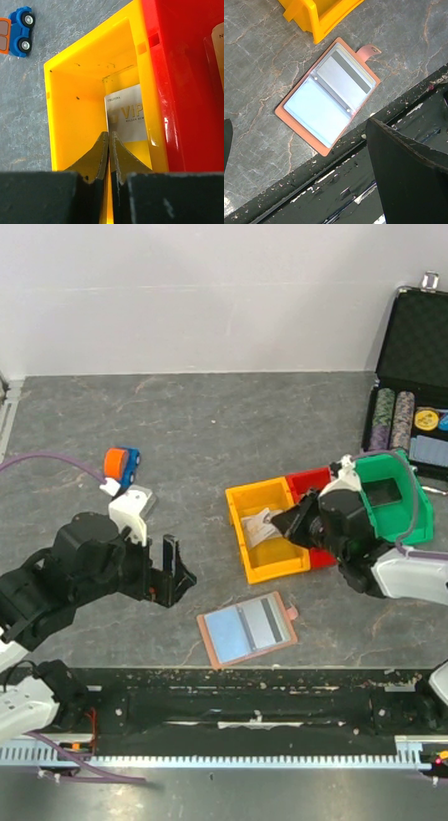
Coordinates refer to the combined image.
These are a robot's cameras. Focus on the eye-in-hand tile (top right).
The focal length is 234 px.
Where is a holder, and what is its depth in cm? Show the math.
Pixel: (328, 95)
Opposite edges: (298, 135), (371, 47)
Span in pixels = √((371 − 298)² + (135 − 47)²) = 114 px
True span ≈ 17.8 cm
Distance from the camera = focal length × true span / span in pixels = 234 × 17.8 / 114 = 36.5 cm
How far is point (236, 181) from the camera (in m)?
0.31
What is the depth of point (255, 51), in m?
0.33
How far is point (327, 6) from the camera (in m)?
0.36
